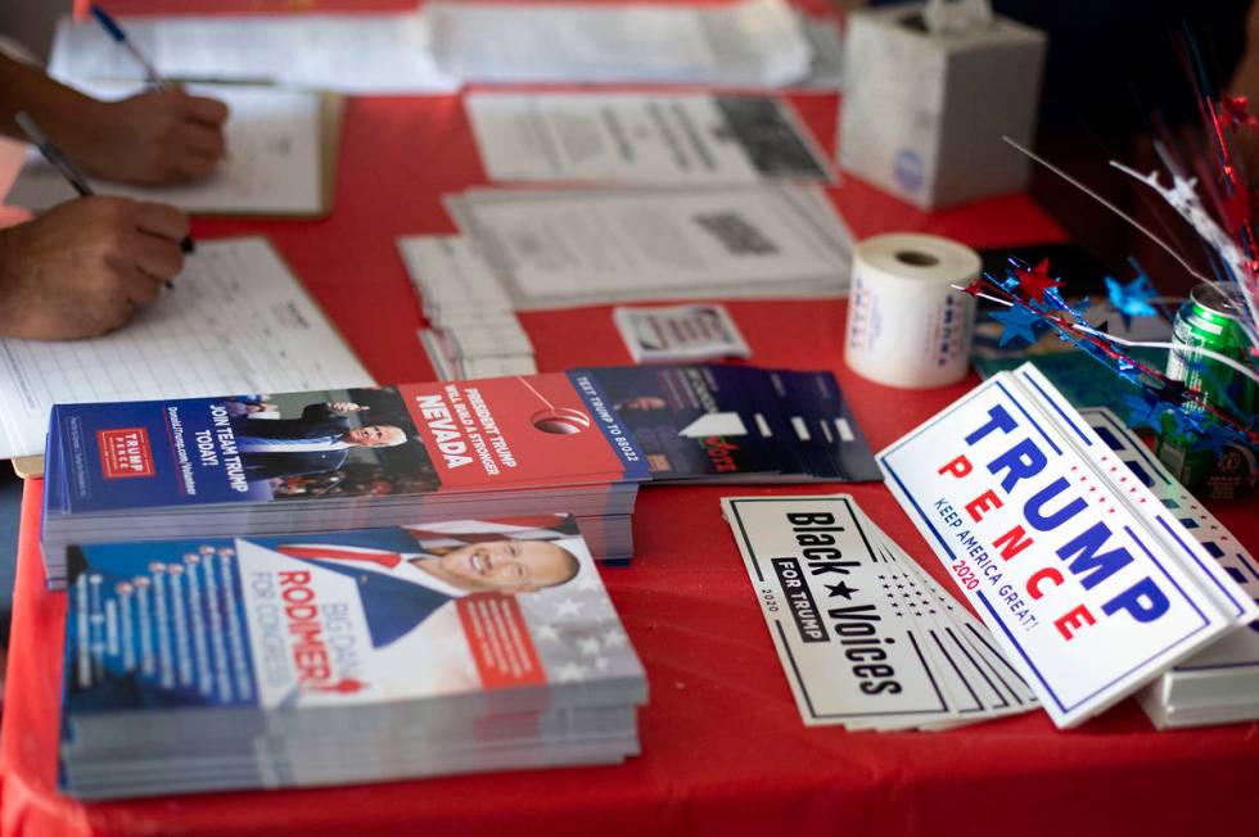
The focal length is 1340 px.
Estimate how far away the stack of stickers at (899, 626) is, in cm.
76.1
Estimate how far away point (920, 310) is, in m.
1.04
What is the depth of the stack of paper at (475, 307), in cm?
113.2
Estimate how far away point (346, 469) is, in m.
0.79
